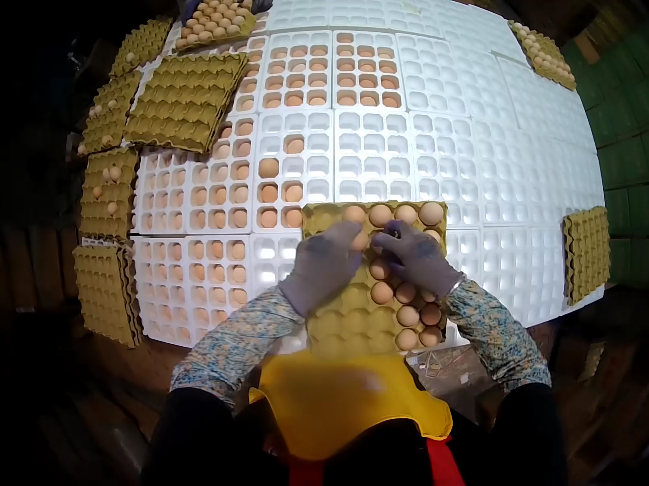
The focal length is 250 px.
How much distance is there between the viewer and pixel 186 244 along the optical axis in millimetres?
559

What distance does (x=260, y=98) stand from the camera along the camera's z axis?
542 mm

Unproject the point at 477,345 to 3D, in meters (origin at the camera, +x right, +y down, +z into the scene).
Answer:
(0.231, 0.161, 0.308)

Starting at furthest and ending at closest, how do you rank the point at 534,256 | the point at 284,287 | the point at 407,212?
the point at 534,256
the point at 407,212
the point at 284,287

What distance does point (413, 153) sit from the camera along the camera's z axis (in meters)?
0.530

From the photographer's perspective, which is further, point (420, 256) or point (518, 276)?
point (518, 276)

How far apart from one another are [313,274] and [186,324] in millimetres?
451

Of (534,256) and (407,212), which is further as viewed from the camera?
(534,256)

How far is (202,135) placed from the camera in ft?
1.623

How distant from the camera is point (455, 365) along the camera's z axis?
131.9 cm

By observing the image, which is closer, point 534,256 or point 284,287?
point 284,287

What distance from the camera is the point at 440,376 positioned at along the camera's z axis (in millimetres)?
1315

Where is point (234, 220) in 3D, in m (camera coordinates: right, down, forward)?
(-0.218, -0.054, 0.577)

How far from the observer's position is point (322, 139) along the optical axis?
0.585 metres

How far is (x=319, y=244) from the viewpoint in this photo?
361 millimetres

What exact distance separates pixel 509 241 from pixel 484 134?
11.77 inches

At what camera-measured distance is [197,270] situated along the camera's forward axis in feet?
1.899

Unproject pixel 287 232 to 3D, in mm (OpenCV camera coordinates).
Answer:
(-81, -22, 541)

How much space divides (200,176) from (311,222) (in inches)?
13.42

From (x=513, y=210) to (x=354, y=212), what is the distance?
1.501 ft

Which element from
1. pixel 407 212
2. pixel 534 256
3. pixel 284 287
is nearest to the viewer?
pixel 284 287

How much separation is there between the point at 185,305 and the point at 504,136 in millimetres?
991

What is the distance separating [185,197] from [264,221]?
225mm
